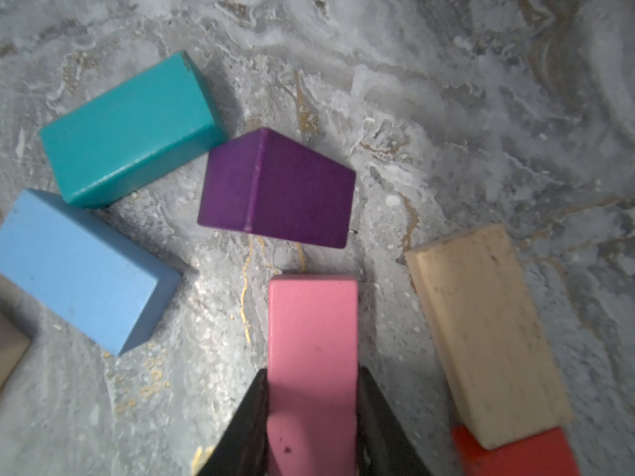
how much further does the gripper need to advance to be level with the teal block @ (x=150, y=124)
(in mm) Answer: 31
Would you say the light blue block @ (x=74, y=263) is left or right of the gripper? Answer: left
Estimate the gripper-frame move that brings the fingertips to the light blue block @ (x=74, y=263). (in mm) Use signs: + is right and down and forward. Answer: -79, -41, 10
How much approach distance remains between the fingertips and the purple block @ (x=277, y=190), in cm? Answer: 1.2
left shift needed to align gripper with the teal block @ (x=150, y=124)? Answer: Yep.
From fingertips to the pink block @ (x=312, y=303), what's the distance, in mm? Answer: 32
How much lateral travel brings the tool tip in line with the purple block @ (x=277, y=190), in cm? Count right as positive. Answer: -1.2
